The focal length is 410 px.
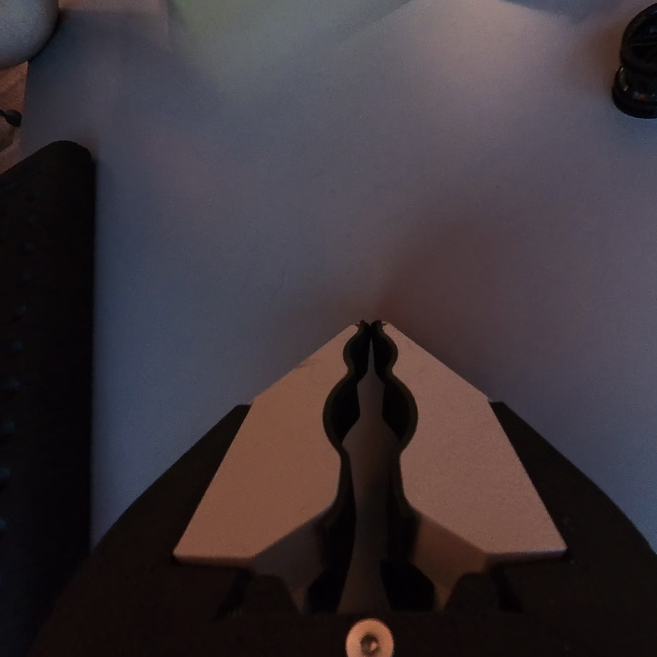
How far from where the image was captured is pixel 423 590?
118 millimetres

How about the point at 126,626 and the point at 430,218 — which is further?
the point at 430,218

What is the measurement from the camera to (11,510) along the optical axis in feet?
0.59

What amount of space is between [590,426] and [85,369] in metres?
0.23

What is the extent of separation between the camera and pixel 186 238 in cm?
23.3

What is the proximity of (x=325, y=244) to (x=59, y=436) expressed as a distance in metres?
0.15

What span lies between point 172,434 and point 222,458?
11.6cm

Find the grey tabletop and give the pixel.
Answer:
(416, 192)

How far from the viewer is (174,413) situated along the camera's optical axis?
19.1 cm

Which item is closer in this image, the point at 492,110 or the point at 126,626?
the point at 126,626

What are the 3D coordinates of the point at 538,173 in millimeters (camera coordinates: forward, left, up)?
(154, -82, 59)

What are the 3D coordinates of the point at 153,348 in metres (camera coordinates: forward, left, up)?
(0.212, 0.084, -0.012)

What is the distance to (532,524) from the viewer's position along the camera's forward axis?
0.205 feet

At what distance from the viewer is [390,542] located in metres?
0.13

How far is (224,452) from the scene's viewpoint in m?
0.08

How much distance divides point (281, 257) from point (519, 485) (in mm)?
152

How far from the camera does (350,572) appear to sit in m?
0.13

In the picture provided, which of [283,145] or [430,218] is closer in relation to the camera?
[430,218]
